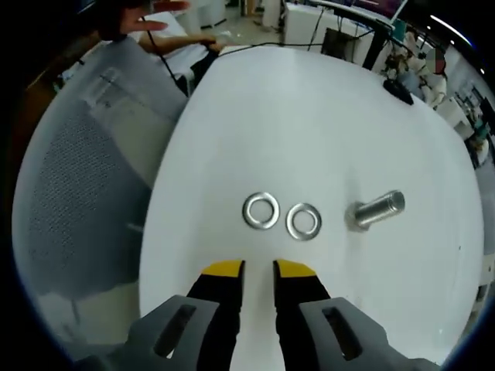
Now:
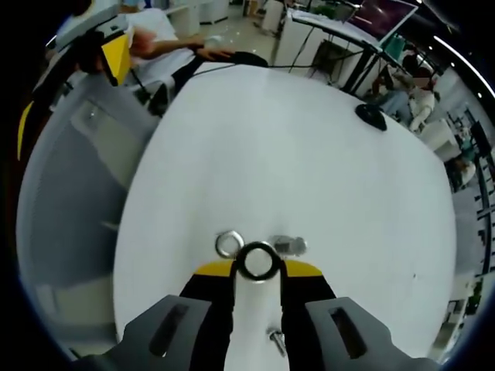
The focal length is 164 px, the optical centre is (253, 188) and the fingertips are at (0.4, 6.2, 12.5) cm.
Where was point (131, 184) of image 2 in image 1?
[158, 173]
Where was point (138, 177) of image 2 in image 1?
[165, 162]
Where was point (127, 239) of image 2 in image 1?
[152, 241]
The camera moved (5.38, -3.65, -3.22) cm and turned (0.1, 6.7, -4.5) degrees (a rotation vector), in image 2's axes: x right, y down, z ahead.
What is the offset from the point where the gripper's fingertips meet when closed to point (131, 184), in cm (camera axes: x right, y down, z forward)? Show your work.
Same point in image 1: (158, 173)
Lens distortion: too large to triangulate
Estimated depth ≈ 19.9 cm
Right of the camera ≈ -18.4 cm
Down from the camera ≈ -0.7 cm
From the fingertips = (right, down, depth) - fingertips = (-18.4, -0.7, 19.9) - (0.4, 6.2, 12.5) = (-18.8, -6.9, 7.4) cm
Between the fingers? no
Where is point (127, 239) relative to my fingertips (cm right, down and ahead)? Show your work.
Same point in image 1: (152, 241)
Lens distortion: too large to triangulate
Estimated depth ≈ 17.1 cm
Right of the camera ≈ -17.6 cm
Down from the camera ≈ 7.2 cm
From the fingertips = (right, down, depth) - fingertips = (-17.6, 7.2, 17.1) - (0.4, 6.2, 12.5) = (-18.0, 1.0, 4.6) cm
Between the fingers? no
